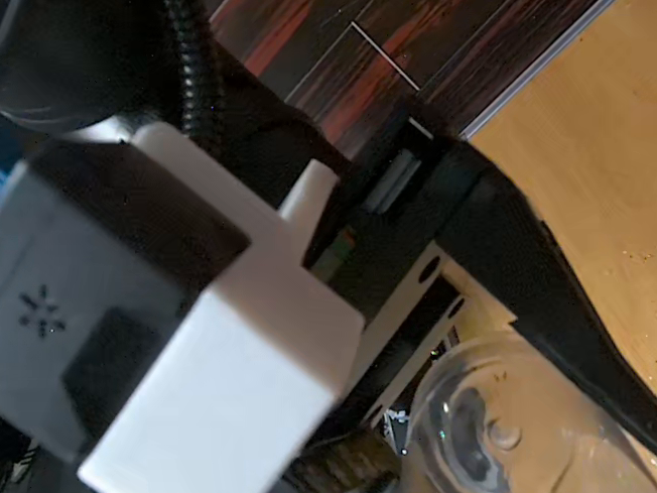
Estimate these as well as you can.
Prompt: At what distance from the camera does the spot at 455,256 appear, in metres? No need to be exact.
Response: Approximately 0.15m.

Prompt: Tell me the distance from the viewpoint to the spot at 442,223. Use metres. No need to be exact.
Response: Somewhere near 0.15m.

Prompt: Is it more than 0.2m from the camera to the spot at 249,401?
Response: no

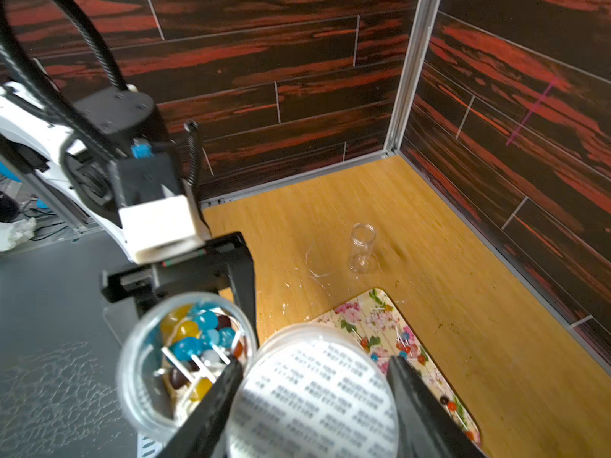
Prompt: At what distance from the camera does the spot at 143,19 appear, in metres? No need to be exact.
Response: Approximately 0.50m.

Prompt: Tell me the distance from the viewpoint to the spot at 206,23. Use metres. No need to be exact.
Response: Somewhere near 0.53m.

Prompt: Is it more than 1m from the camera to the spot at 92,237?
Response: no

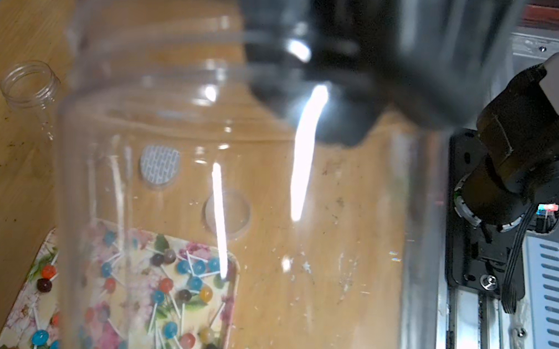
Prompt: At what distance from the camera does the spot at 456,320 appear, in metres? No need to be exact.
Response: Approximately 0.38m.

Prompt: Tell me the distance from the viewpoint to the spot at 31,313. Use metres. No need to be exact.
Response: Somewhere near 0.33m.

Prompt: Is it more than 0.2m from the camera to the spot at 463,177?
Response: yes

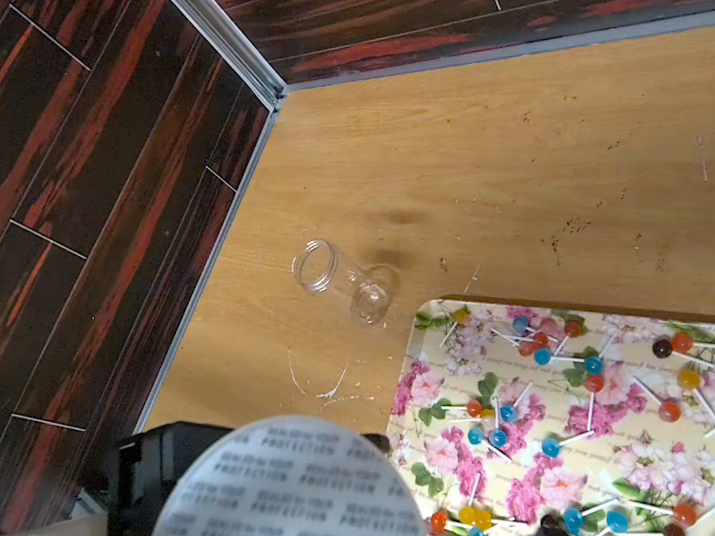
Prompt: At what distance from the camera does the spot at 21,165 appear, in metres? No need to be exact.
Response: Approximately 0.62m.

Prompt: Tell me the distance from the viewpoint to the spot at 226,432. Use metres. No need to be exact.
Response: Somewhere near 0.17m.

Prompt: Is it more than 1.8m from the camera to the spot at 178,23?
Response: no

